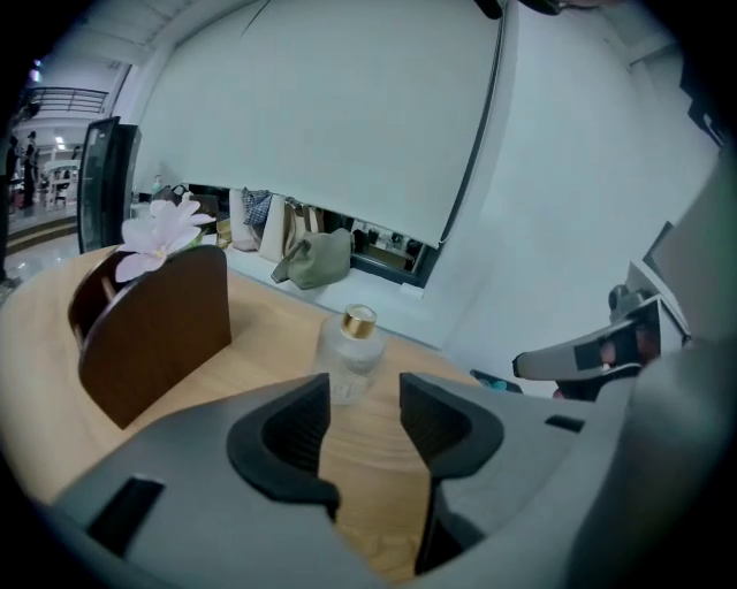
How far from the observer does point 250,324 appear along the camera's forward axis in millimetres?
217

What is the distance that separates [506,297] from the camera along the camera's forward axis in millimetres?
524

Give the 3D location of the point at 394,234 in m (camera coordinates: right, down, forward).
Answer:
(0.114, -0.261, 0.744)

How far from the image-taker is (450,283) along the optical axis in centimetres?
54.0

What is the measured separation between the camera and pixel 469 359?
2.062ft

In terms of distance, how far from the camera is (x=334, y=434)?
13.6 cm

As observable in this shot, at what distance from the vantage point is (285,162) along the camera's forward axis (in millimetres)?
643

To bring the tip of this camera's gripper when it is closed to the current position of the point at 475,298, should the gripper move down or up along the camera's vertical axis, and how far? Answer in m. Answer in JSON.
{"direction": "up", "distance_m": 0.033}

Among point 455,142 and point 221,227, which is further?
point 221,227

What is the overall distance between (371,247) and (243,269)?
0.652 meters

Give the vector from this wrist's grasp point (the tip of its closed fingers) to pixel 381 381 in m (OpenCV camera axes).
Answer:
(0.010, 0.067, 0.111)

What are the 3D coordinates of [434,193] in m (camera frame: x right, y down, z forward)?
(0.268, -0.403, 0.627)

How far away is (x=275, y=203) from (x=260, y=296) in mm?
425

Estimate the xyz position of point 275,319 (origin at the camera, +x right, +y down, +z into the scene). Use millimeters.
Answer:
(-146, 42, 252)

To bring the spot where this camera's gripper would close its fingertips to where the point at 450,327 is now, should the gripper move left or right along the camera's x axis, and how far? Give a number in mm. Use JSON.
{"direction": "right", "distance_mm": 289}

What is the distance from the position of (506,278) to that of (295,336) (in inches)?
25.40

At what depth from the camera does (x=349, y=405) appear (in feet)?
0.559

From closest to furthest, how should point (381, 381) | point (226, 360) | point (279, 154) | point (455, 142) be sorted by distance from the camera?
1. point (226, 360)
2. point (381, 381)
3. point (455, 142)
4. point (279, 154)

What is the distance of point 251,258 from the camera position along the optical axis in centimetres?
61.3

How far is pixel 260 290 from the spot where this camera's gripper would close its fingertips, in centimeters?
30.6

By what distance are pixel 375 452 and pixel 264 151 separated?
1.102m

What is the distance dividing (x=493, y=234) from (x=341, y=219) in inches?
24.52

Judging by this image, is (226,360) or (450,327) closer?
(226,360)

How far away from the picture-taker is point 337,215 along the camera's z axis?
764 mm

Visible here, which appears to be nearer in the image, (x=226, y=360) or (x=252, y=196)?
(x=226, y=360)

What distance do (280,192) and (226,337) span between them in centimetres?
77.7

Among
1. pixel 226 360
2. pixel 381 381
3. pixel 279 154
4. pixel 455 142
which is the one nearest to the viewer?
pixel 226 360
